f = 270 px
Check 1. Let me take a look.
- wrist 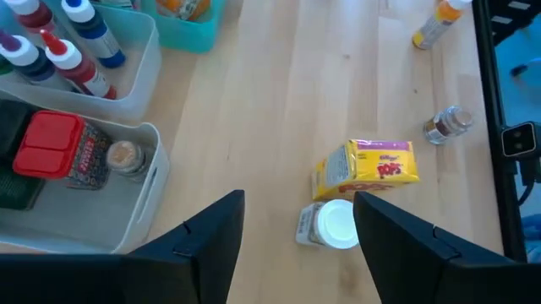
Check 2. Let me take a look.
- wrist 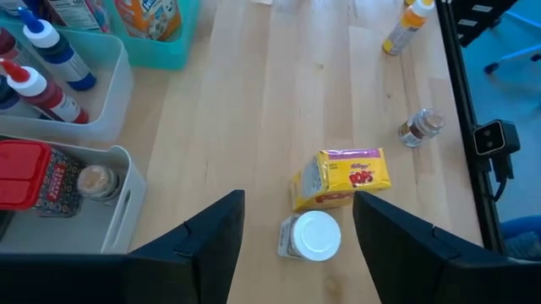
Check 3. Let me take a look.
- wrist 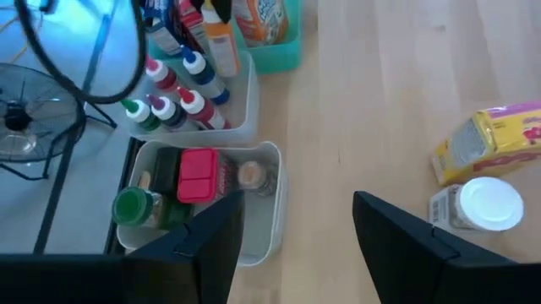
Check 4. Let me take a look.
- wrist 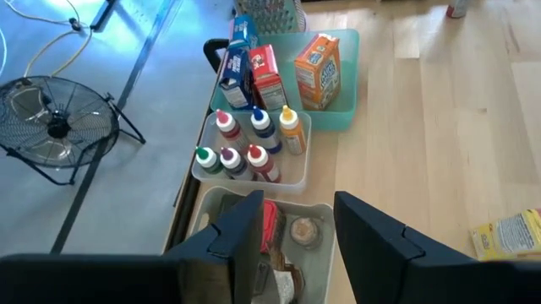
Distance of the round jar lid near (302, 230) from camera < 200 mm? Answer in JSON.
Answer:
{"estimate": false}
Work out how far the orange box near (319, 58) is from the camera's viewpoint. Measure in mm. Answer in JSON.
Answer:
{"estimate_mm": 411}
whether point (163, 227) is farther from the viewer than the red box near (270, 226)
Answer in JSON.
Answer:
{"estimate": true}
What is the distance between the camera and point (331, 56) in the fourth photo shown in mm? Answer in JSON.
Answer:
{"estimate_mm": 441}
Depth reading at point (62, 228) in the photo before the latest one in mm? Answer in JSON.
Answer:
{"estimate_mm": 1462}
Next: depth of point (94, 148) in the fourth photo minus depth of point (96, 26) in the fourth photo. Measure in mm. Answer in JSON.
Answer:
{"estimate_mm": -803}
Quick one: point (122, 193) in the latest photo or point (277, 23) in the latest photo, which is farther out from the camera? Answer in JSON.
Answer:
{"estimate": "point (122, 193) in the latest photo"}
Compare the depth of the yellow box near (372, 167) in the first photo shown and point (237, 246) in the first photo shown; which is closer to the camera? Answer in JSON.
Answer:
{"estimate": "point (237, 246) in the first photo shown"}
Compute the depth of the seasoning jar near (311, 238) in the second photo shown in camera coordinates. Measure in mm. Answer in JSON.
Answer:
{"estimate_mm": 248}
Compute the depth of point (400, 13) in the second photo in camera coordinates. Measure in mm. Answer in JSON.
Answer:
{"estimate_mm": 524}
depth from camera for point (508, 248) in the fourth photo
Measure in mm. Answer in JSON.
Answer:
{"estimate_mm": 294}
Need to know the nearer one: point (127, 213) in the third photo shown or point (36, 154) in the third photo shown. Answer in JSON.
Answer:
{"estimate": "point (127, 213) in the third photo shown"}
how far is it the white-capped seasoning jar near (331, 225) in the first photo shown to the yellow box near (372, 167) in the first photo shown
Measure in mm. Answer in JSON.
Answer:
{"estimate_mm": 65}
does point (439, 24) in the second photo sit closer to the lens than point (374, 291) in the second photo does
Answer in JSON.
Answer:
{"estimate": false}
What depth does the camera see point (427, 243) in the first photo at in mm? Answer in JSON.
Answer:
{"estimate_mm": 64}
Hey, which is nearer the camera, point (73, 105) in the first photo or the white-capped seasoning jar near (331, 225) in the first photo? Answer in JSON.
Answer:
{"estimate": "white-capped seasoning jar near (331, 225) in the first photo"}
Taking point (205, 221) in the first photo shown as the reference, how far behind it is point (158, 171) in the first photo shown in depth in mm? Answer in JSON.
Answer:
{"estimate_mm": 227}
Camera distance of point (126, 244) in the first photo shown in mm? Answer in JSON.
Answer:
{"estimate_mm": 266}
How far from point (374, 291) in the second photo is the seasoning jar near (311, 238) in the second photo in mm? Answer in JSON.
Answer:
{"estimate_mm": 163}
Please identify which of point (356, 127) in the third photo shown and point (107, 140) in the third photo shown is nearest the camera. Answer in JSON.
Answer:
{"estimate": "point (356, 127) in the third photo shown"}
